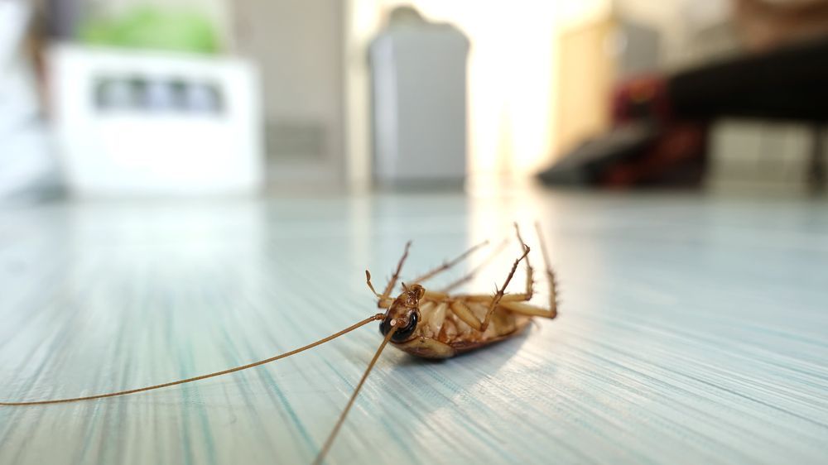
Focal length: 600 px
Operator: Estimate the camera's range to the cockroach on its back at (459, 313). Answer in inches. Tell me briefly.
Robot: I'd say 3.7 in.
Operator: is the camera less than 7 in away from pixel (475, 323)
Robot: yes
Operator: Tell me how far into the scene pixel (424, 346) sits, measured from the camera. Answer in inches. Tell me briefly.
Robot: The camera is 3.3 in from pixel (424, 346).
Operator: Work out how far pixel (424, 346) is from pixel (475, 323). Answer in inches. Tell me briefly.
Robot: Straight line: 0.5 in.
